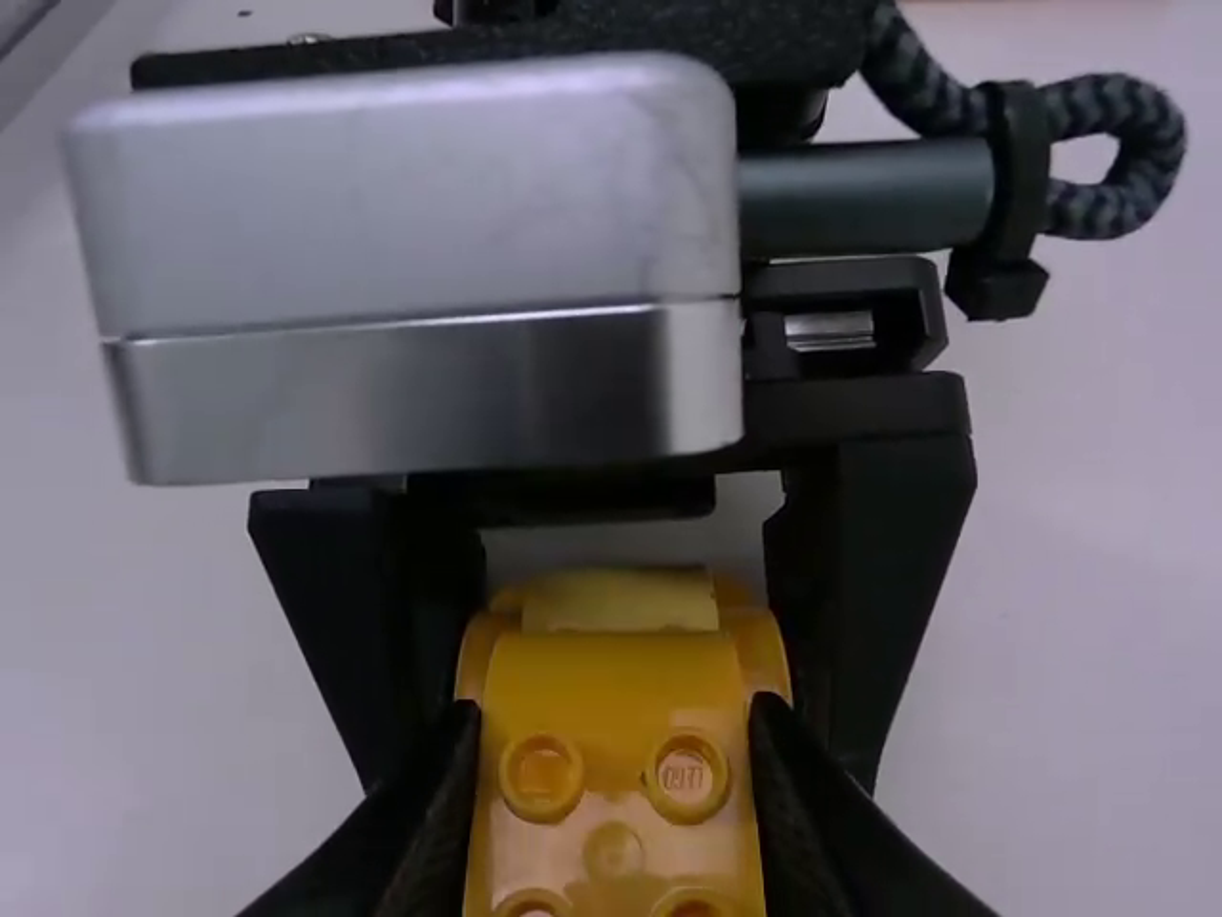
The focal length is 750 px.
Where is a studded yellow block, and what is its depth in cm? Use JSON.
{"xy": [613, 801], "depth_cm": 8.5}
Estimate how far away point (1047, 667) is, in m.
0.15
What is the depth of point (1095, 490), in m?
0.18
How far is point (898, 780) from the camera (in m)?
0.14
